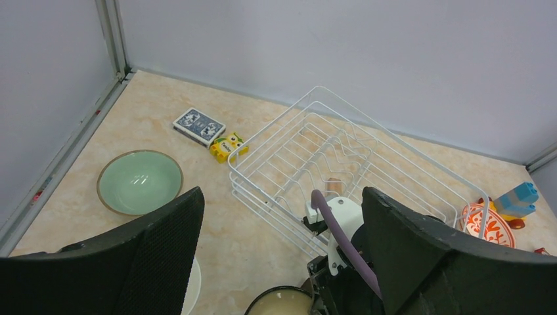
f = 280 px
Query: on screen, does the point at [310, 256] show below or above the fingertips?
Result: below
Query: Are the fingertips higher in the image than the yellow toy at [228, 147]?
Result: no
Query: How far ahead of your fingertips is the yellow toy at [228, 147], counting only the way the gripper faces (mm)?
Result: 303 millimeters
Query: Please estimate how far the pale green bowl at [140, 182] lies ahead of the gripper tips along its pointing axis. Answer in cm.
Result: 18.9 centimeters
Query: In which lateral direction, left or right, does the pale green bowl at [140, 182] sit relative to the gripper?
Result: left
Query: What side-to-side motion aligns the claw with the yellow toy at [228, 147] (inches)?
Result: left: 4.3 inches
